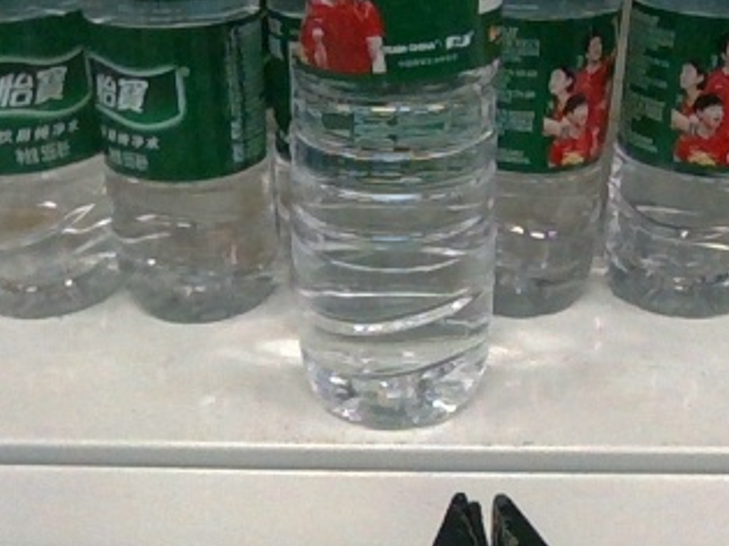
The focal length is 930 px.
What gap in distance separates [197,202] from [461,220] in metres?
0.112

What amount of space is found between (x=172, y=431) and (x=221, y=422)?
0.053 feet

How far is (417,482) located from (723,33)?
0.182 metres

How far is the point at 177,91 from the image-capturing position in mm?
320

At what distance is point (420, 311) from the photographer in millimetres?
286

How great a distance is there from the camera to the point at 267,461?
30.0 cm

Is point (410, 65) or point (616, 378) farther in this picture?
point (616, 378)

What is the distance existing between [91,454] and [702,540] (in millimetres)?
200

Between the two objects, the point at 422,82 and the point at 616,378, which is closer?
the point at 422,82

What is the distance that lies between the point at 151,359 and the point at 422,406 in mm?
109

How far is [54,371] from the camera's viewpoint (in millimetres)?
341

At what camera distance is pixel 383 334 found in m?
0.288

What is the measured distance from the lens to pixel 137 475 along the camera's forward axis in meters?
0.296

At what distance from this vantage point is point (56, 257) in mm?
365

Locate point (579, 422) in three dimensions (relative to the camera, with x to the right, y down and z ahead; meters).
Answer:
(0.072, 0.050, 0.306)

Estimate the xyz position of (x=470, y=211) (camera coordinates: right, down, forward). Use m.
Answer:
(0.032, -0.018, 0.275)

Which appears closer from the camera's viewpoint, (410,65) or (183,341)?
(410,65)

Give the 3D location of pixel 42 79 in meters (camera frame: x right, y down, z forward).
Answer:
(-0.114, -0.069, 0.334)

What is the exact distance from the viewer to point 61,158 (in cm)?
34.9

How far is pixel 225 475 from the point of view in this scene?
29.5 cm

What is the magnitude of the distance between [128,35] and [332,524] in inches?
6.91
